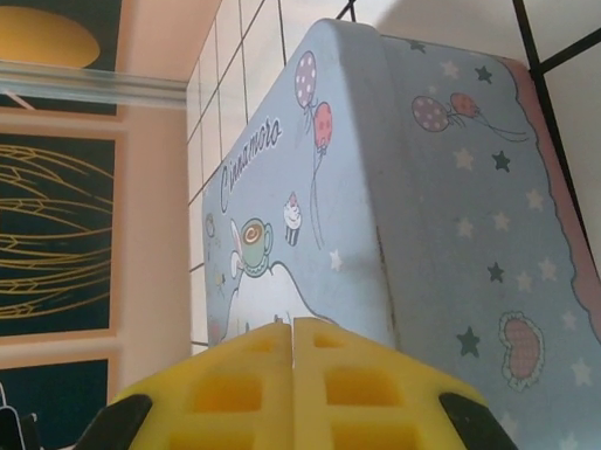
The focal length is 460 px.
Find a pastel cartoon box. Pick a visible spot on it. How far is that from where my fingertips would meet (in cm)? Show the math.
Where the fingertips would meet: pixel (292, 344), depth ≈ 9.3 cm
Pastel cartoon box: pixel (388, 201), depth ≈ 11.0 cm
Forward = object depth − fingertip depth = 11.0 − 9.3 = 1.7 cm
Right of the fingertips ≈ 2.3 cm
Down from the fingertips ≈ -2.8 cm
Distance = √(forward² + right² + down²) = √(1.7² + 2.3² + (-2.8)²) = 4.0 cm
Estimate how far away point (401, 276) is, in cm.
10.4
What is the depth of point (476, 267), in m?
0.118
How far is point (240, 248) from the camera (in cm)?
19.1
